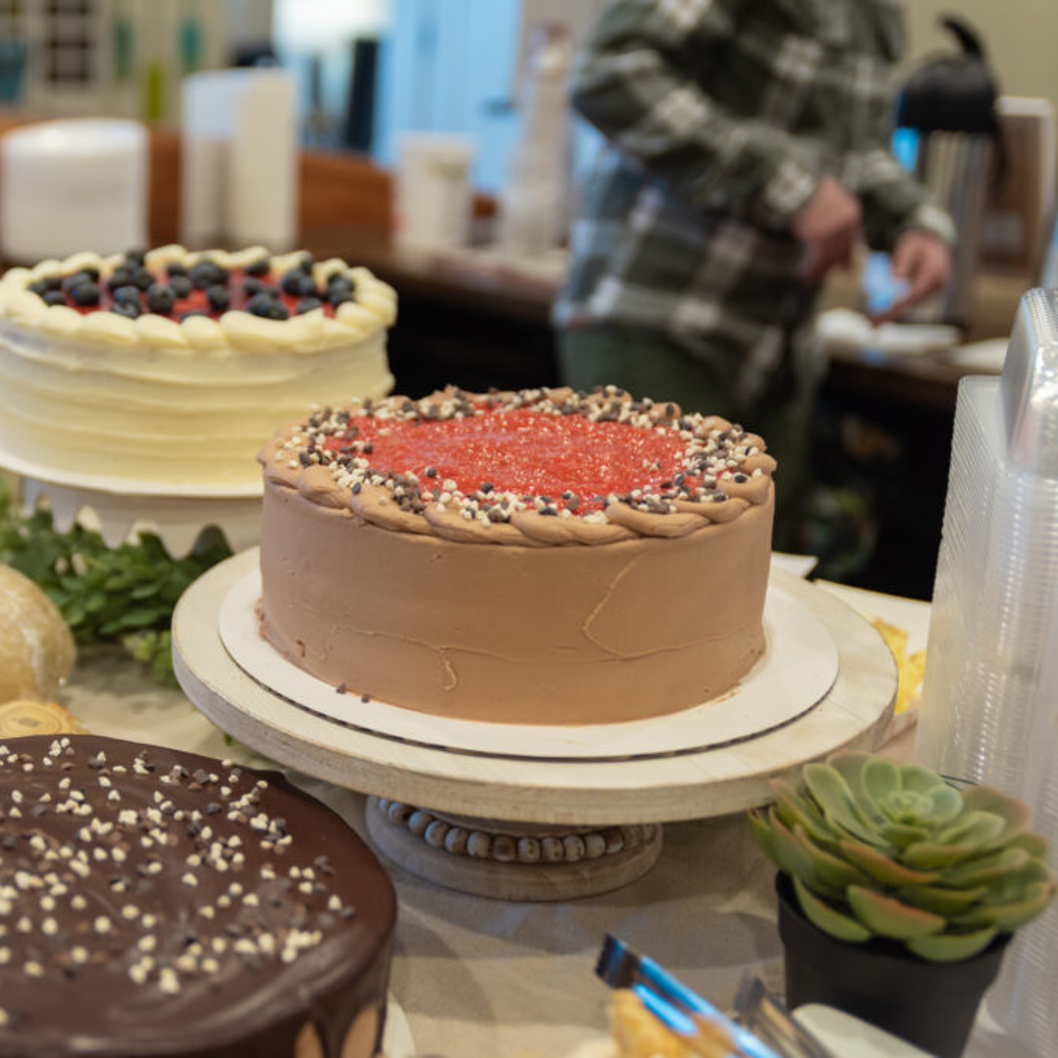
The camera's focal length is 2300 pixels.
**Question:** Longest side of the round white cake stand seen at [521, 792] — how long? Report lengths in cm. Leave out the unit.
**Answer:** 30.9

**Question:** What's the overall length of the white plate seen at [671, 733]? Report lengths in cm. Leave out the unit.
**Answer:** 26.7

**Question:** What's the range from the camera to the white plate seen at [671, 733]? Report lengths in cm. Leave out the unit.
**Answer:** 102.6

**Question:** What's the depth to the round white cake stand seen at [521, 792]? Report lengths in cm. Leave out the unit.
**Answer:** 97.9

